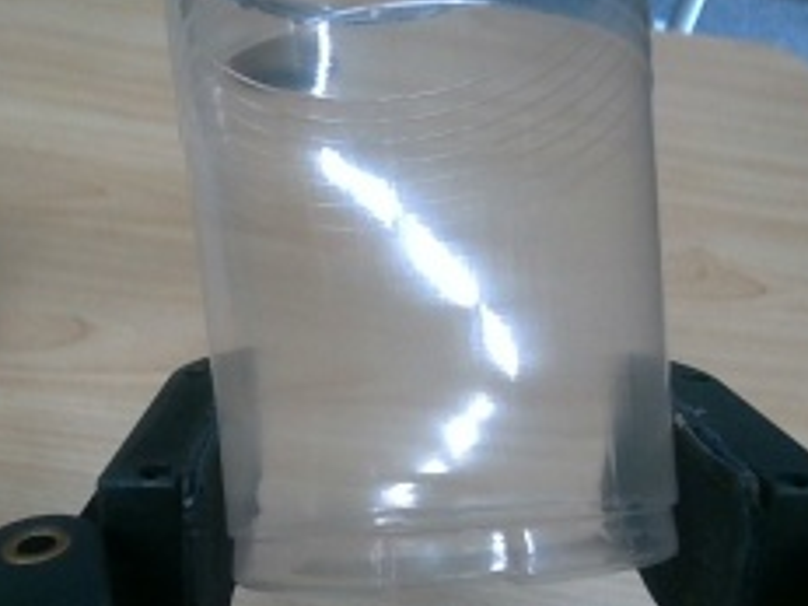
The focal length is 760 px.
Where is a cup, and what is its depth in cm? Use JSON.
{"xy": [417, 127], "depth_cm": 7.4}
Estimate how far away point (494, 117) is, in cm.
7.5
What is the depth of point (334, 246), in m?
0.08
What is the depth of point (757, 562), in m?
0.07
